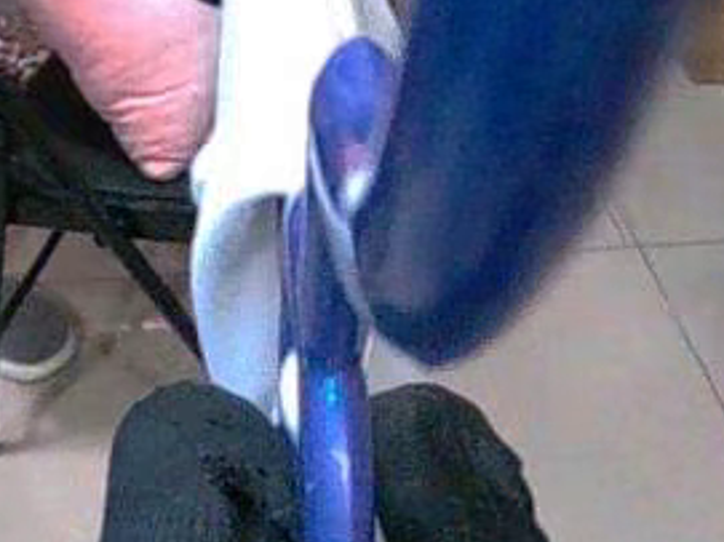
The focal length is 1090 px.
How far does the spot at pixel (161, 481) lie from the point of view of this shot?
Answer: 2.9 in
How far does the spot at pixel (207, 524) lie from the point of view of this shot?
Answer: 2.8 in
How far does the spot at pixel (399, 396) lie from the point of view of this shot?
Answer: 3.7 in
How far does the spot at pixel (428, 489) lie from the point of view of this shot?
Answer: 3.1 in
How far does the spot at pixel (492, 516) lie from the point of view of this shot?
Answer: 3.0 in
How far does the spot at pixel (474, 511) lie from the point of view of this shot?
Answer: 3.0 in
